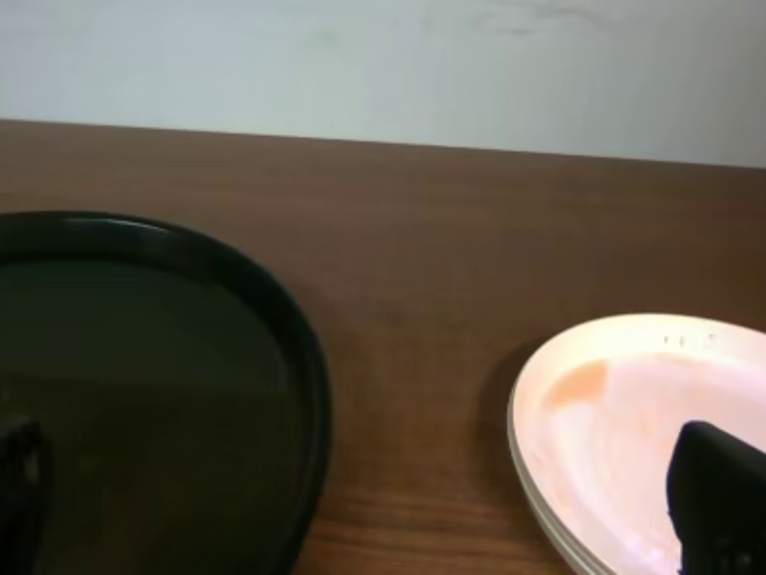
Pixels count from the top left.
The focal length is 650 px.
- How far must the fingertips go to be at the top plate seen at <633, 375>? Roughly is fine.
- 295 millimeters
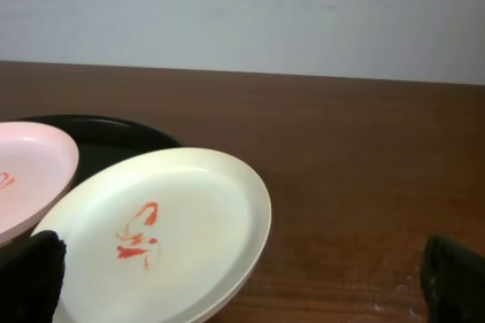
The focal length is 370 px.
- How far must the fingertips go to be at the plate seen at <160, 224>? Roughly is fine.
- 223 millimeters
